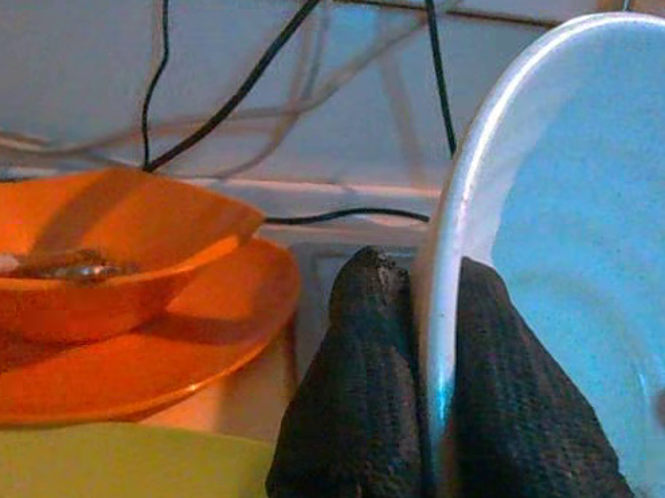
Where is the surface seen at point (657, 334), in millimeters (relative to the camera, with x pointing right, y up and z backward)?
(95, -25, -153)

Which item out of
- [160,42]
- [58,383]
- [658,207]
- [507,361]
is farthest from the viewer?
[160,42]

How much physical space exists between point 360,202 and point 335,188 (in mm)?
27

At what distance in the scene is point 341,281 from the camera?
8.1 cm

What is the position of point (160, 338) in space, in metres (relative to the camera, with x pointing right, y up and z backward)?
(-0.096, -0.051, -0.314)

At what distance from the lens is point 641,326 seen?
15.3 cm

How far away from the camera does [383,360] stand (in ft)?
0.211

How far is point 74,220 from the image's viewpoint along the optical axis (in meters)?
0.375

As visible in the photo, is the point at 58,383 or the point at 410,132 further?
the point at 410,132

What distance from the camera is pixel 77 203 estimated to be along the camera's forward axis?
382 mm

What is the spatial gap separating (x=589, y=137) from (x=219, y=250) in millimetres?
207

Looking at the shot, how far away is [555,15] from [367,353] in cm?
48.7

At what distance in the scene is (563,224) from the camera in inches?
5.64

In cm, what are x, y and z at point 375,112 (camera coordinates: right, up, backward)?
(3.9, 12.3, -48.8)

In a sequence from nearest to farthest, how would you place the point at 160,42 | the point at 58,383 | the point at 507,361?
the point at 507,361 < the point at 58,383 < the point at 160,42

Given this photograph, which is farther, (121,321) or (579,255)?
(121,321)

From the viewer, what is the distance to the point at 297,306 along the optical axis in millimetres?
363

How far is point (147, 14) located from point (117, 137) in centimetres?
10.2

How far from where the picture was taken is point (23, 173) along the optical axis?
1.548 ft

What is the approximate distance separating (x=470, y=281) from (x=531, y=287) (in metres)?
0.078

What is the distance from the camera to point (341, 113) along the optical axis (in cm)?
48.6

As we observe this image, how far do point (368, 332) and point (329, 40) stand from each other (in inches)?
16.79

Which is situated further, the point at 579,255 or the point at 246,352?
the point at 246,352
